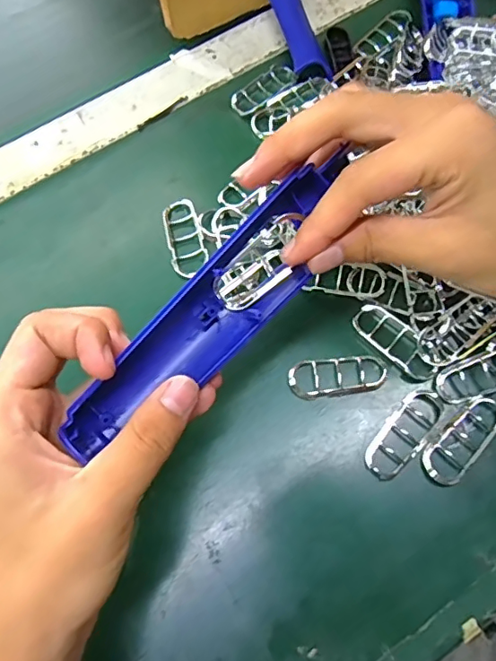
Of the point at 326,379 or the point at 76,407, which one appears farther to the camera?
the point at 326,379

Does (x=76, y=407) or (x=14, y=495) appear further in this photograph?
(x=76, y=407)

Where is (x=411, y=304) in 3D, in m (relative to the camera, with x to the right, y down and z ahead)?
(0.091, -0.015, 0.299)

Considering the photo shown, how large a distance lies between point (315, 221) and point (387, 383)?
121 mm

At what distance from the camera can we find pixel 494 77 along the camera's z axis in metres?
0.319

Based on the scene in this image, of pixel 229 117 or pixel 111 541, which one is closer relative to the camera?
pixel 111 541

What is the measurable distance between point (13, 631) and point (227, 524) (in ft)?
0.378

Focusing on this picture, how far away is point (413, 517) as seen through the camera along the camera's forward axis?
10.99 inches

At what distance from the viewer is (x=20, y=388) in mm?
198

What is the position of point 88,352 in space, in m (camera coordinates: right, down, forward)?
(-0.060, 0.008, 0.204)

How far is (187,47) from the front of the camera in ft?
1.244

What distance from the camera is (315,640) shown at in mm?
262

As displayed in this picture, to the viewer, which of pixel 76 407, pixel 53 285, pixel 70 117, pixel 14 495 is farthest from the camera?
pixel 70 117

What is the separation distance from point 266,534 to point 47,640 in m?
0.117

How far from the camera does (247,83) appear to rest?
1.193 feet

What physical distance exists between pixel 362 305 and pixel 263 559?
0.473 feet

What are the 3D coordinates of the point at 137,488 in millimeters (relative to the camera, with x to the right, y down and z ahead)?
(-40, 57, 198)

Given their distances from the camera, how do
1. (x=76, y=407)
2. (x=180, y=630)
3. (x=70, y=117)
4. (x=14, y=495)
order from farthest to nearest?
(x=70, y=117) > (x=180, y=630) > (x=76, y=407) > (x=14, y=495)

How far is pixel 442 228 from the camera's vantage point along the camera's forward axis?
211 millimetres

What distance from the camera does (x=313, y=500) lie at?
28.3cm

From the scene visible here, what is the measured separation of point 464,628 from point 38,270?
11.71 inches

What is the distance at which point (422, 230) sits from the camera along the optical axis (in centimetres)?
21.5

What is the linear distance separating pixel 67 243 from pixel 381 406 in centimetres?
21.3
